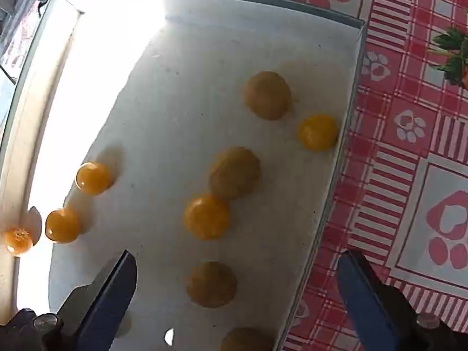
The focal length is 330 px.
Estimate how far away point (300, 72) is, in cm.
17.9
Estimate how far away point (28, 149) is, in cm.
21.0
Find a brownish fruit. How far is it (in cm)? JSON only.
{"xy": [266, 91], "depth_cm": 16.4}
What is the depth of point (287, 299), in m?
0.171
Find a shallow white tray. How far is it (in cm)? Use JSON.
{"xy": [158, 64], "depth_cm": 19.7}
